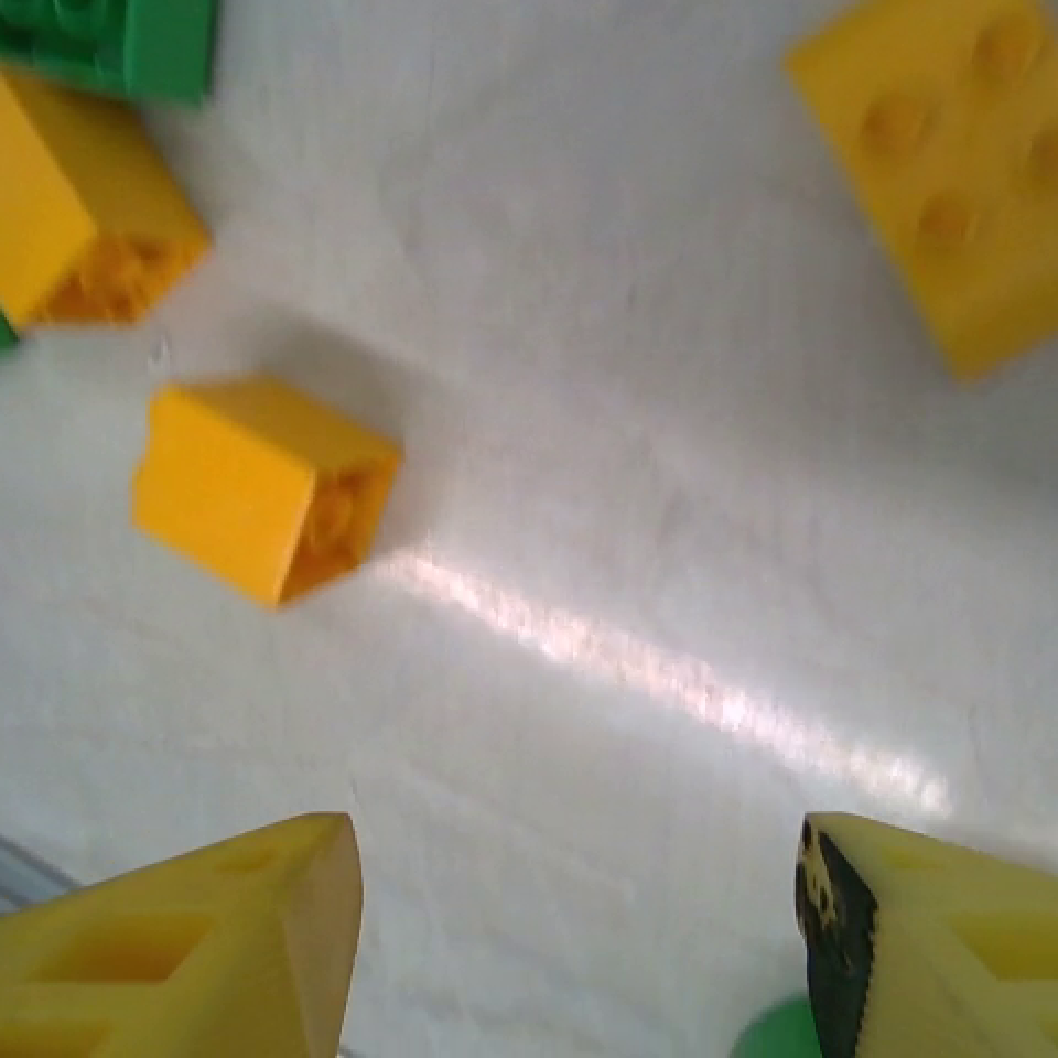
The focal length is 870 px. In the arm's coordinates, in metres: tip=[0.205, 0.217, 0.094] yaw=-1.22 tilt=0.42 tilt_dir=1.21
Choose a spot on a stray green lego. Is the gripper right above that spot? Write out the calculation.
Stray green lego: pixel (135, 49)
Where the gripper would land: (710, 630)
Error right in the picture ~ -0.106 m
Error up in the picture ~ 0.112 m
Picture right, in the arm's axes = (cos(yaw), sin(yaw)) = (cos(-1.22), sin(-1.22)) = (0.344, -0.939)
Picture up, in the arm's axes = (-sin(yaw), cos(yaw)) = (0.939, 0.344)
Move = error right * picture right + error up * picture up = -0.106 * (0.344, -0.939) + 0.112 * (0.939, 0.344) = (0.069, 0.138) m
Goal = tip + move = (0.205, 0.217) + (0.069, 0.138) = (0.274, 0.355) m
Distance to move = sqrt(0.069**2 + 0.138**2) = 0.154 m
Lined up (within 0.02 m)? 0.154 >= 0.02, so no
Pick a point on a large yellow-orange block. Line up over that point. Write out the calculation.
Large yellow-orange block: pixel (51, 186)
Where the gripper would land: (710, 630)
Error right in the picture ~ -0.122 m
Error up in the picture ~ 0.087 m
Picture right, in the arm's axes = (cos(yaw), sin(yaw)) = (cos(-1.22), sin(-1.22)) = (0.344, -0.939)
Picture up, in the arm's axes = (-sin(yaw), cos(yaw)) = (0.939, 0.344)
Move = error right * picture right + error up * picture up = -0.122 * (0.344, -0.939) + 0.087 * (0.939, 0.344) = (0.040, 0.144) m
Goal = tip + move = (0.205, 0.217) + (0.040, 0.144) = (0.245, 0.361) m
Distance to move = sqrt(0.040**2 + 0.144**2) = 0.149 m
Lined up already (within 0.02 m)? 0.149 >= 0.02, so no
